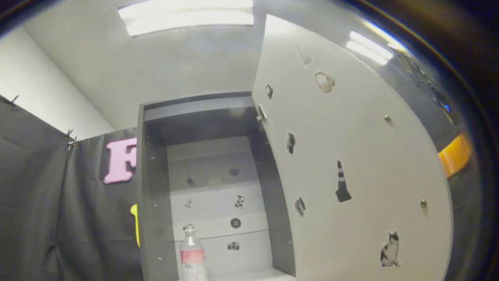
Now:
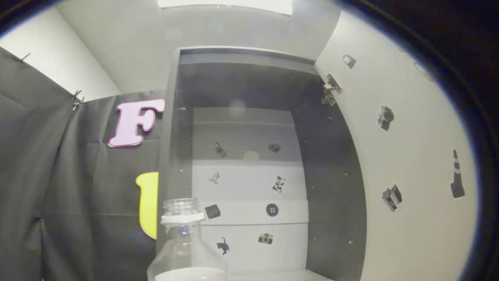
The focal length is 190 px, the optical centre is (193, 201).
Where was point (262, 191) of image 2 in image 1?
[226, 209]
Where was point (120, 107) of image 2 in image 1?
[109, 146]
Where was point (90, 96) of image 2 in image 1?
[82, 134]
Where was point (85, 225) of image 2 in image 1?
[94, 249]
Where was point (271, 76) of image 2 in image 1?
[218, 116]
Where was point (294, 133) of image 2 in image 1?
[251, 156]
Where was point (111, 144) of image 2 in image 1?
[106, 180]
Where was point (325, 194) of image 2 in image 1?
[273, 206]
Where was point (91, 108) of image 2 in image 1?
[84, 147]
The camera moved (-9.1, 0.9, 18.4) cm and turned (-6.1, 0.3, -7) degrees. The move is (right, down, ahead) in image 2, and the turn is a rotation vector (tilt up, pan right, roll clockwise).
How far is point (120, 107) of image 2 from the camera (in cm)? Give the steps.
In image 1: (109, 146)
Lens distortion: too large to triangulate
Estimated depth ≈ 98.3 cm
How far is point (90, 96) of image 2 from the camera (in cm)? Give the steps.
In image 1: (82, 134)
Lens distortion: too large to triangulate
Estimated depth ≈ 164.5 cm
